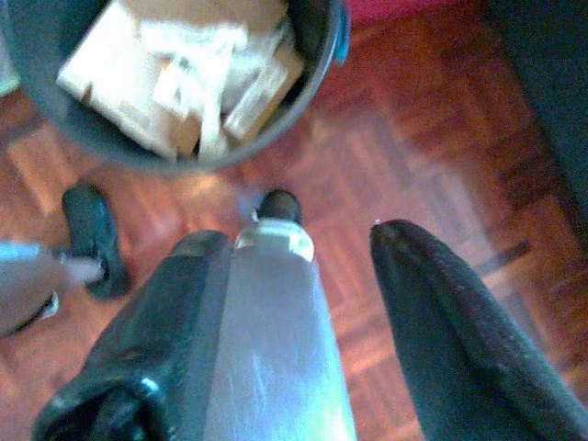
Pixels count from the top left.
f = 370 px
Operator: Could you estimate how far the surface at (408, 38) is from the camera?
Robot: Approx. 22.0 in.
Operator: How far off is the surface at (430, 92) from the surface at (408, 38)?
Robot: Approx. 3.5 in.
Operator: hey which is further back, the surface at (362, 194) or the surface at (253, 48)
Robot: The surface at (362, 194).
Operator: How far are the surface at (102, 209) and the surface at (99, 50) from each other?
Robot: Approx. 11.5 in.
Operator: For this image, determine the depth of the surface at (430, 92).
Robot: Approx. 22.4 in.
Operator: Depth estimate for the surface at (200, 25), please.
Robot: Approx. 15.4 in.
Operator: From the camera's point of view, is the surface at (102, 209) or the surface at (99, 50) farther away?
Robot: The surface at (102, 209).
